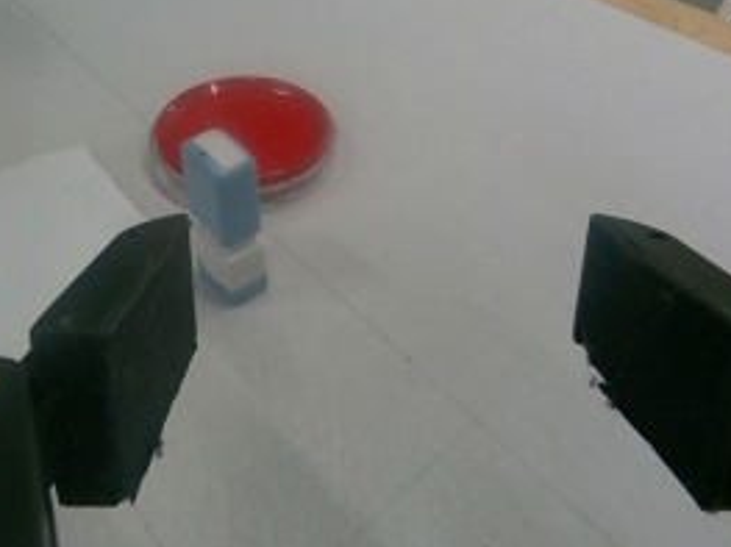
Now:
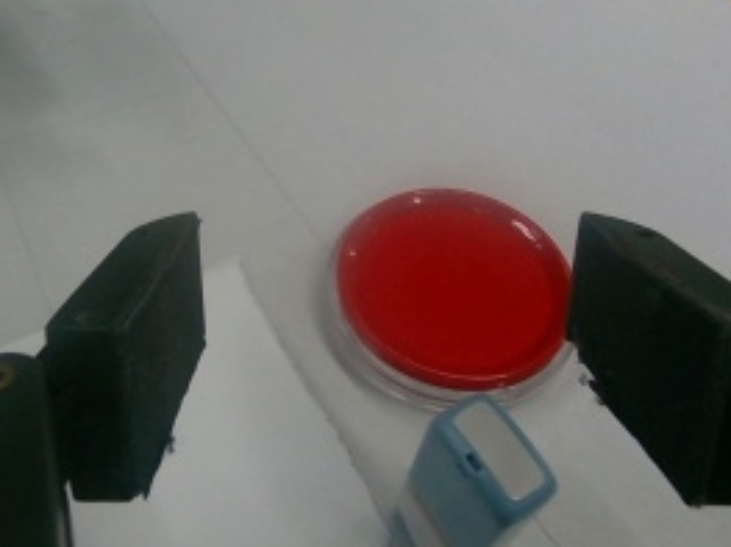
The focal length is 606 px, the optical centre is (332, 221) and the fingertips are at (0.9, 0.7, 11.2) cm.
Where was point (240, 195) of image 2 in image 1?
[88, 105]
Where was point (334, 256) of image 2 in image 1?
[155, 126]
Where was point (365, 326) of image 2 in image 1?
[175, 157]
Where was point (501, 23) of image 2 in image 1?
out of view
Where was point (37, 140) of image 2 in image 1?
out of view
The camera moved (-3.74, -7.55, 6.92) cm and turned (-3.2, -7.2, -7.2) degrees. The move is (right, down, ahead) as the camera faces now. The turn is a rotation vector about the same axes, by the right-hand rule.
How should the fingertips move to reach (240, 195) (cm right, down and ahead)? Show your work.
In image 1: (88, 105)
Lens distortion: small
Corrected for the turn = (88, 105) rotated by (3.2, 7.2, 7.2) degrees = (188, 51)
Disparity in y = 51 - 195 = -144 px
Pixels from centre = 51 - 221 = -170 px
Depth = (focal length · move down - pixels from centre · move ahead) / disparity = (606 · (-7.55) - (-170) · 6.92) / (-144) = (-4575.3 - (-1176.4)) / (-144) = -3398.9 / (-144) = 23.6 cm
Right of the camera = (x - centre x) · depth / focal length = (240 - 332) · 23.6 / 606 = -3.6 cm
Down from the camera = (y - centre y) · depth / focal length = (195 - 221) · 23.6 / 606 = -1.0 cm
Offset = (right, down, depth) - fingertips = (-3.6, -1.0, 23.6) - (0.9, 0.7, 11.2) = (-4.5, -1.7, 12.4) cm
Between the fingers? no
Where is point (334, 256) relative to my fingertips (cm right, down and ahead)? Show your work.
In image 1: (155, 126)
Lens distortion: small
Corrected for the turn = (155, 126) rotated by (3.2, 7.2, 7.2) degrees = (249, 78)
Disparity in y = 78 - 256 = -178 px
Pixels from centre = 78 - 221 = -143 px
Depth = (focal length · move down - pixels from centre · move ahead) / disparity = (606 · (-7.55) - (-143) · 6.92) / (-178) = (-4575.3 - (-989.56)) / (-178) = -3585.74 / (-178) = 20.1 cm
Right of the camera = (x - centre x) · depth / focal length = (334 - 332) · 20.1 / 606 = 0.1 cm
Down from the camera = (y - centre y) · depth / focal length = (256 - 221) · 20.1 / 606 = 1.2 cm
Offset = (right, down, depth) - fingertips = (0.1, 1.2, 20.1) - (0.9, 0.7, 11.2) = (-0.8, 0.5, 8.9) cm
Between the fingers? no
